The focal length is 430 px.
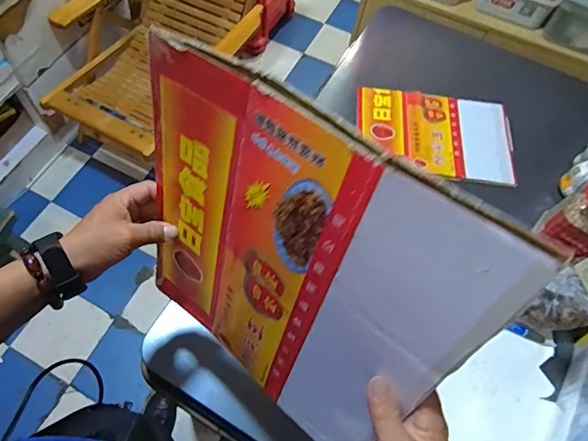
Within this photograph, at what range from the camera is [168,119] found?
0.368 m

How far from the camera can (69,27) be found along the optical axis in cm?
137.3

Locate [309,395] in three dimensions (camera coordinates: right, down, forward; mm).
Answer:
(14, 177, 431)

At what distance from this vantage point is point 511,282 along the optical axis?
24.3 centimetres

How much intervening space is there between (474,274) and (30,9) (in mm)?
1462

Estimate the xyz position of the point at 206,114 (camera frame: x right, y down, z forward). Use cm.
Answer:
(-7.0, -8.4, 33.7)

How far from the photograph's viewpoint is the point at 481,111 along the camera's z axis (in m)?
0.968

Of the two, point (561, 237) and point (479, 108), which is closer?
point (561, 237)

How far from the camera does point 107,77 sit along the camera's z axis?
155.7cm

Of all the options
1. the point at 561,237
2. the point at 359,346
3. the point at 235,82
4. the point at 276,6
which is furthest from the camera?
the point at 276,6

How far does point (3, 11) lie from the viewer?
1.162 meters

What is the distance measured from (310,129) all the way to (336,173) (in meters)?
0.032

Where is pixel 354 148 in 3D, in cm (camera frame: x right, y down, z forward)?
(3.5, -4.2, 26.2)

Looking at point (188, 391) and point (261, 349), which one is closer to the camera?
point (261, 349)

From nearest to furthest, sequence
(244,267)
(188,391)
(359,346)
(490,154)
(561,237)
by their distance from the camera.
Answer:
(359,346) → (244,267) → (188,391) → (561,237) → (490,154)

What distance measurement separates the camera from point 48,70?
143.5 cm

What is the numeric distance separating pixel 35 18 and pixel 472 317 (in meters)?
1.478

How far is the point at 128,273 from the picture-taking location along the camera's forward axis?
1439 mm

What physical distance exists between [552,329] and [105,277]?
1274 millimetres

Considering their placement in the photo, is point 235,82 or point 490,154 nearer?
point 235,82

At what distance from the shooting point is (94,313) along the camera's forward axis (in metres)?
1.374

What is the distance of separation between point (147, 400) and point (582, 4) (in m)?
1.710

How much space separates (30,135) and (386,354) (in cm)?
163.6
